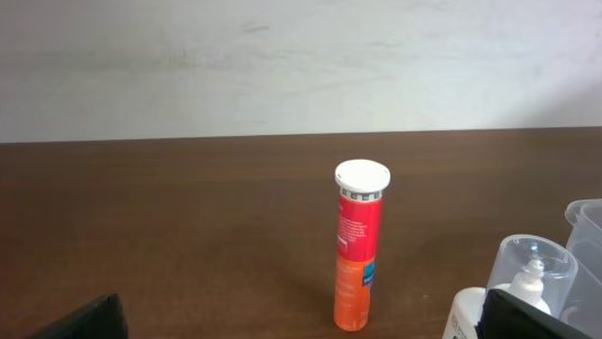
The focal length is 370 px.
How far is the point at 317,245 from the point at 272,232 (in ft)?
0.18

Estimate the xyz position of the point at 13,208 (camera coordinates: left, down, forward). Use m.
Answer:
(0.360, 0.048, 0.459)

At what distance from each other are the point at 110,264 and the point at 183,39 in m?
0.36

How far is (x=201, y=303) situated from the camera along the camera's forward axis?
0.32 meters

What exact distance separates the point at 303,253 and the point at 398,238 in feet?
0.34

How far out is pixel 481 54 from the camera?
59.2cm

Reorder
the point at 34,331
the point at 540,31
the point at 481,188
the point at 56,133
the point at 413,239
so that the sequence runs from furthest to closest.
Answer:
the point at 56,133
the point at 540,31
the point at 481,188
the point at 413,239
the point at 34,331

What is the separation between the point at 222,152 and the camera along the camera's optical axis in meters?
0.58

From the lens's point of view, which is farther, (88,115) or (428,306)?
(88,115)

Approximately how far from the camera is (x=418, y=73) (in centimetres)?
60.2

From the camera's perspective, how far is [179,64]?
58.4 cm

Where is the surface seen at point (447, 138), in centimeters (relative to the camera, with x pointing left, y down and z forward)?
(-24.7, -5.1, 61.6)

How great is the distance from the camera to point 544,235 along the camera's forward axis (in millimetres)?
388

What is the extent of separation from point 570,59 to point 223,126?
59.0cm

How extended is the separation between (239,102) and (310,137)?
0.435 ft

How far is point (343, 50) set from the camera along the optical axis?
0.58 metres

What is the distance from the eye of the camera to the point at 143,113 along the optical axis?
61.8cm

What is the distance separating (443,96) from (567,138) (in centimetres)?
21.9

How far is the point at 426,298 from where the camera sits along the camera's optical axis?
31.6cm

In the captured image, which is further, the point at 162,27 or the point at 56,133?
the point at 56,133

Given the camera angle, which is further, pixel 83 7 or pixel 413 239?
pixel 83 7

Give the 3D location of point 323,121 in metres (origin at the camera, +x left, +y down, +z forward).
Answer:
(-0.038, -0.081, 0.636)

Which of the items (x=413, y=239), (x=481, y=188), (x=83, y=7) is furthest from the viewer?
(x=83, y=7)
